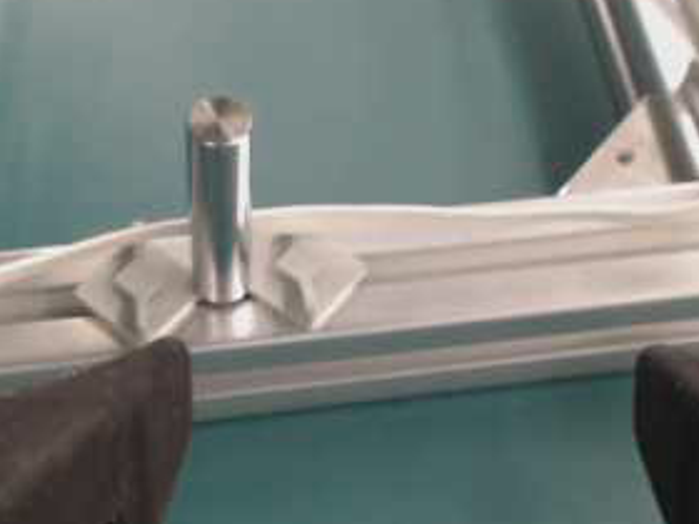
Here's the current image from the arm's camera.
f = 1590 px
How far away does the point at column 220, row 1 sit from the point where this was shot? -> 42.2 centimeters
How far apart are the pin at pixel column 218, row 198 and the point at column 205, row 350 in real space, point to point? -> 3.8 centimeters
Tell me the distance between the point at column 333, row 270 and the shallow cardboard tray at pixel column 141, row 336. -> I can't see the shallow cardboard tray here.
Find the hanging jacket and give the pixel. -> I don't see any hanging jacket in this image.
